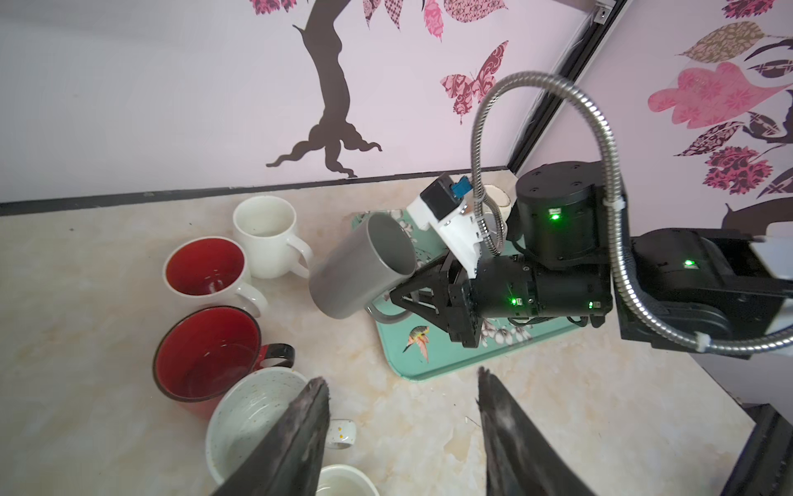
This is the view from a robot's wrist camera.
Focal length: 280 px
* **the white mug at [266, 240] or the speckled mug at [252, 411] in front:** speckled mug
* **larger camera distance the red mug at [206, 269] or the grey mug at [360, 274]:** red mug
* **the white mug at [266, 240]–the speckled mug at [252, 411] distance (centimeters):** 18.5
